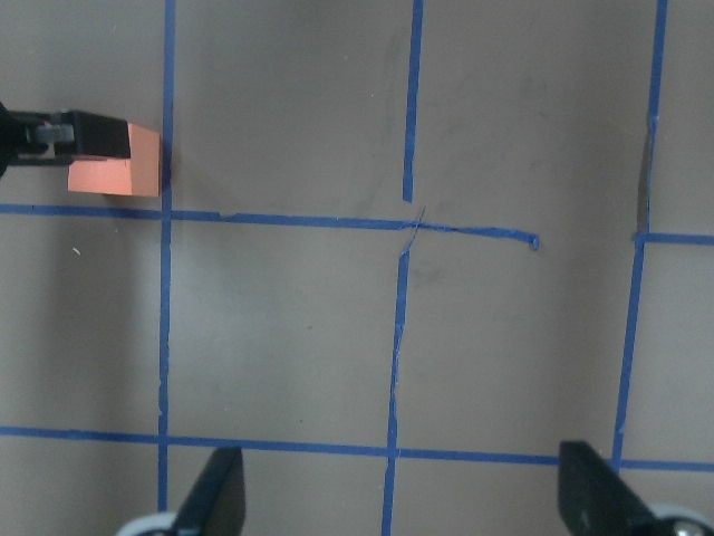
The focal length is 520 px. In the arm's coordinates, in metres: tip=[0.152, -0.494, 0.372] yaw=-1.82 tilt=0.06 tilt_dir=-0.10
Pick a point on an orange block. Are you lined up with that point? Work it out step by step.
Orange block: pixel (115, 175)
Where the gripper would land: (377, 310)
Offset right in the image ≈ -0.231 m
Offset up in the image ≈ 0.134 m
Image right, in the arm's axes = (cos(yaw), sin(yaw)) = (cos(-1.82), sin(-1.82)) = (-0.247, -0.969)
Image up, in the arm's axes = (-sin(yaw), cos(yaw)) = (0.969, -0.247)
Move = offset right × image right + offset up × image up = -0.231 × (-0.247, -0.969) + 0.134 × (0.969, -0.247) = (0.187, 0.191) m
Goal = tip + move = (0.152, -0.494) + (0.187, 0.191) = (0.339, -0.303) m
Length of the move = √(0.187² + 0.191²) = 0.267 m
Lined up (within 0.02 m)? 0.267 ≥ 0.02, so no
